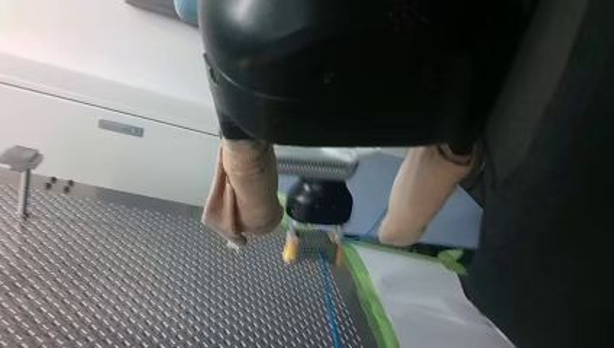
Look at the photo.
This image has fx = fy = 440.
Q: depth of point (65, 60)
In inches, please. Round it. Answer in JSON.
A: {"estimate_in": 51}
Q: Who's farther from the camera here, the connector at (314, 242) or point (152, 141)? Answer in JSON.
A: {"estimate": "point (152, 141)"}
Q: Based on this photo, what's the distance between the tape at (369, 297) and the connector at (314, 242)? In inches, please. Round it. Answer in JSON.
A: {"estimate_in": 14}
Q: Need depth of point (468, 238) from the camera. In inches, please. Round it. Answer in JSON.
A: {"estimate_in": 44}
